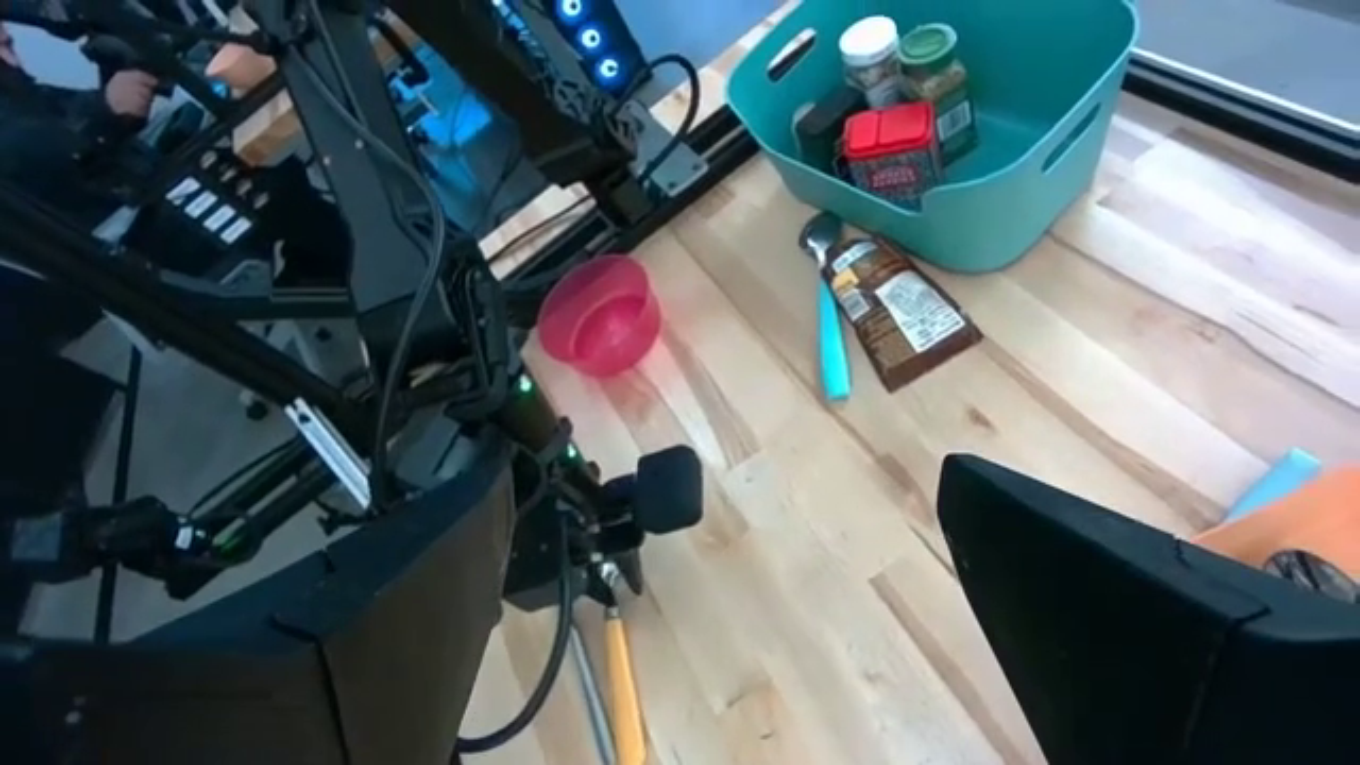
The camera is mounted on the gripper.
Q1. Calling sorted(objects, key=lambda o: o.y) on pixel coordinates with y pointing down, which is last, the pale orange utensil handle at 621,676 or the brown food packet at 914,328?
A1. the pale orange utensil handle

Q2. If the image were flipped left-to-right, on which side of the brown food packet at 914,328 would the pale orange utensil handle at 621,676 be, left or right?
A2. right

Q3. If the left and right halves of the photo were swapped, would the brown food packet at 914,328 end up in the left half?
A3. yes

